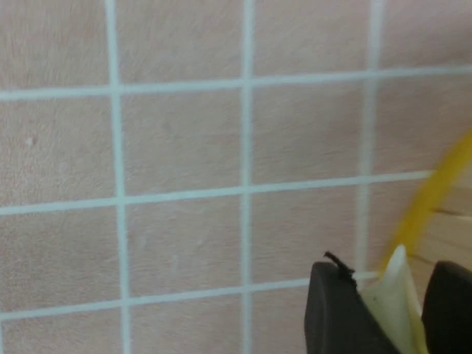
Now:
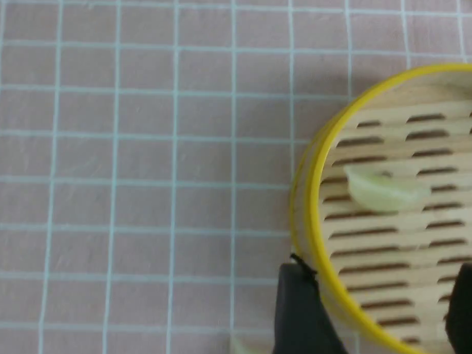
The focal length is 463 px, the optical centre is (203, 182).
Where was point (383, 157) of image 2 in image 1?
out of view
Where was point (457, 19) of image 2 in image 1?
out of view
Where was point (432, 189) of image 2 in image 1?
out of view
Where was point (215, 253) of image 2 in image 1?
out of view
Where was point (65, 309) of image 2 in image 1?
out of view
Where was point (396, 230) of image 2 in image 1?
out of view
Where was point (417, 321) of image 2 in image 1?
out of view
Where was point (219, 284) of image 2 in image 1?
out of view
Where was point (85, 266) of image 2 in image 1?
out of view
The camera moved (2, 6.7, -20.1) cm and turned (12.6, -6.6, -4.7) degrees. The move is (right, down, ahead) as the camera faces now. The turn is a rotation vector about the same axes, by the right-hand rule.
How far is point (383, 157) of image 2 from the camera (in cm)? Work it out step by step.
Same point in image 1: out of view, so can't triangulate
Depth by eye ≈ 33.4 cm
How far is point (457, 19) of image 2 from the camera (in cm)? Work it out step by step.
Same point in image 1: out of view, so can't triangulate
Depth by eye ≈ 38.2 cm
